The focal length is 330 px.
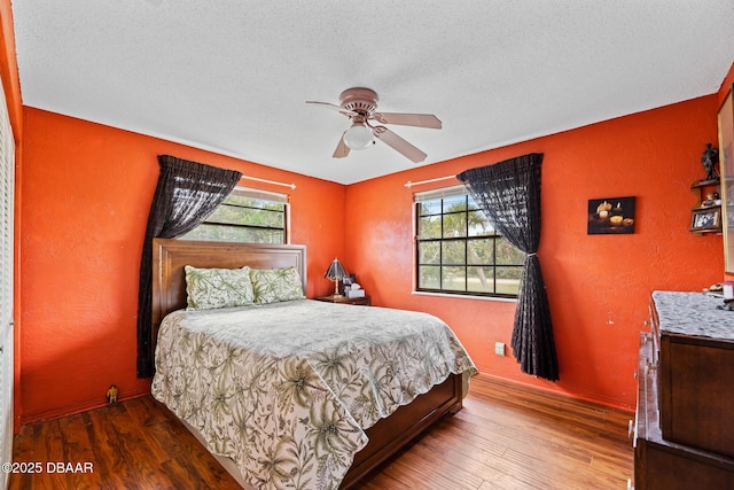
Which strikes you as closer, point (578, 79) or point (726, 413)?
point (726, 413)

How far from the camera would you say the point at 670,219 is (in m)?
2.43

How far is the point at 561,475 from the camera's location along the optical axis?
1.86 meters

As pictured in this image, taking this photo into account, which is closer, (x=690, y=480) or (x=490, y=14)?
(x=690, y=480)

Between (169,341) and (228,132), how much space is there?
183 centimetres

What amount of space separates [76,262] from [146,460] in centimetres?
166

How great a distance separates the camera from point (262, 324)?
231 cm

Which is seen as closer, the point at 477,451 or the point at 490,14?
the point at 490,14

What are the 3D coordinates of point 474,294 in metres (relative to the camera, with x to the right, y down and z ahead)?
(1.18, 0.54, 3.59)

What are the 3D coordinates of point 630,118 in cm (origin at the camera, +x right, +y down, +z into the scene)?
(209, -100, 260)

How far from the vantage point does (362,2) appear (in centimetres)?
145

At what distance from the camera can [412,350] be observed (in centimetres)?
216

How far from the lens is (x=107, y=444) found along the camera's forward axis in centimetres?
216

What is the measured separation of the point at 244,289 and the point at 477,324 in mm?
2418

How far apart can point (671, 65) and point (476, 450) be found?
263cm

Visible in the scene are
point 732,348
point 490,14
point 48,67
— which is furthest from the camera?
point 48,67

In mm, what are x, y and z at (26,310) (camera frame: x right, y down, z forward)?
(-2503, 481, 2406)

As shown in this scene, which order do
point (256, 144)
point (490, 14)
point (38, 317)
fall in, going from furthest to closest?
1. point (256, 144)
2. point (38, 317)
3. point (490, 14)

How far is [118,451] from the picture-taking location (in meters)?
2.09

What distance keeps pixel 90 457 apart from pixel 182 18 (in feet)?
8.44

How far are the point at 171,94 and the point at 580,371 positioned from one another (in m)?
3.87

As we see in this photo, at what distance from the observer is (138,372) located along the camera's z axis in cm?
288

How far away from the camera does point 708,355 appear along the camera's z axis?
0.87 meters
